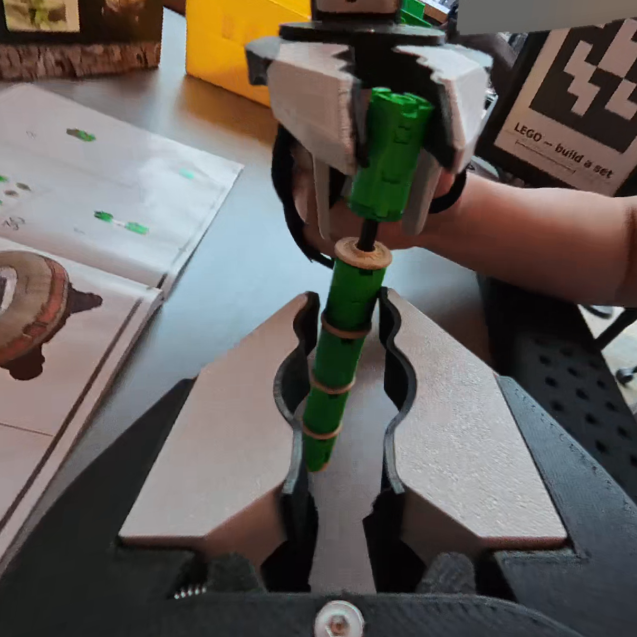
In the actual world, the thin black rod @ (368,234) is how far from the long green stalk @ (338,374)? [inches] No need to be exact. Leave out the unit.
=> 2
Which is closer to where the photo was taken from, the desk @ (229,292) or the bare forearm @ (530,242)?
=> desk
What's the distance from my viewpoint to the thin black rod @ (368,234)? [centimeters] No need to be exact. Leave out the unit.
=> 12
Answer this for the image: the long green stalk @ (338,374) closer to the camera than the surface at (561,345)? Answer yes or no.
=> Yes
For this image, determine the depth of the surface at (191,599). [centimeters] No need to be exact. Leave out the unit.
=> 5
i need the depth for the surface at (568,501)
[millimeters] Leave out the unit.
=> 64
